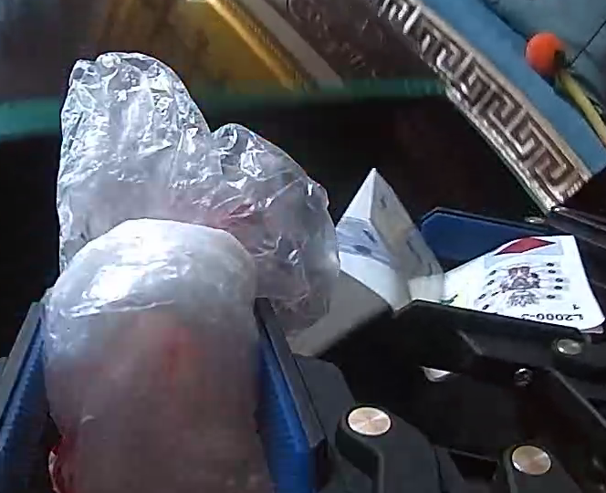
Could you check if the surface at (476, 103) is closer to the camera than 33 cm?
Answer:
No
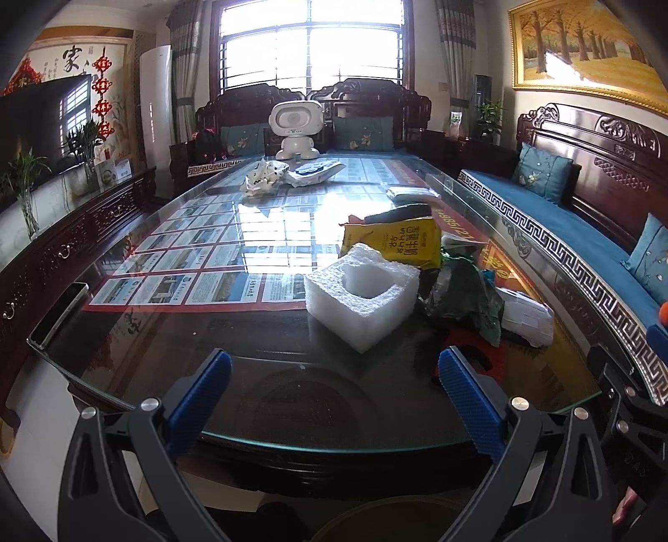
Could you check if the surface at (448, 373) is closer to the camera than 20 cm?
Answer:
Yes
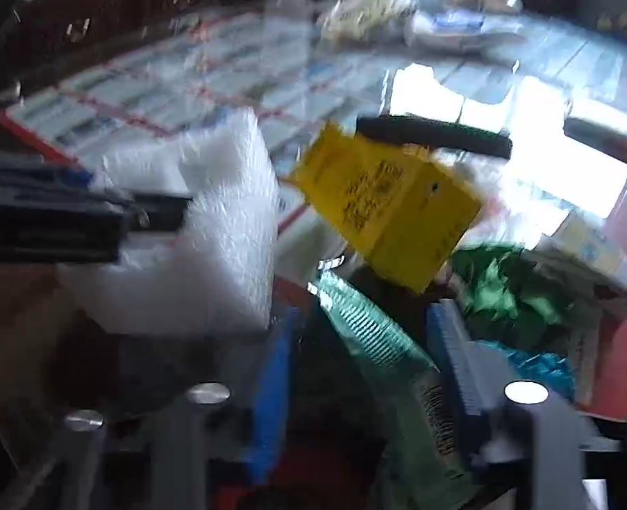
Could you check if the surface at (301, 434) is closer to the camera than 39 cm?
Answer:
Yes
